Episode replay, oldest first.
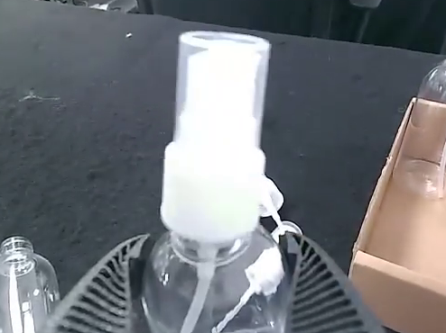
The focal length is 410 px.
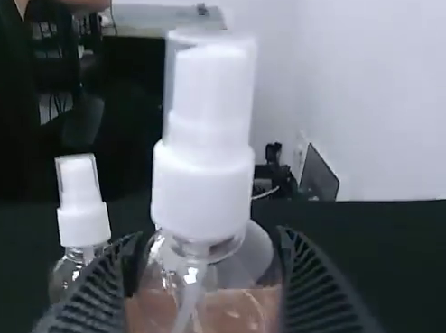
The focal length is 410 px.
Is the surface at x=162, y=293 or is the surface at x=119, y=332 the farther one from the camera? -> Looks like the surface at x=162, y=293.
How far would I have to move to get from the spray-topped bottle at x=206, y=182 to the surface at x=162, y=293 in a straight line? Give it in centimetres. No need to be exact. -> That's roughly 4 cm.
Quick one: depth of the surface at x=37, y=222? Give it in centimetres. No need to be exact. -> About 34 cm.
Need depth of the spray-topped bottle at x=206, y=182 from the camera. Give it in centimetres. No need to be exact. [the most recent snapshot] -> Looks like 9 cm.
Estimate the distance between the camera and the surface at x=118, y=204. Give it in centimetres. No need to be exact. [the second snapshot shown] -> It's 36 cm away.
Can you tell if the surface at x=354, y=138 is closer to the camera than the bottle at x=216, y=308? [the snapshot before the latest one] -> no
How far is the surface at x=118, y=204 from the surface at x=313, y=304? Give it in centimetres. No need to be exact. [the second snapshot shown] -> About 30 cm.
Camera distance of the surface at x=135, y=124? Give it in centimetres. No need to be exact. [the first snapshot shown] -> That's 34 cm.
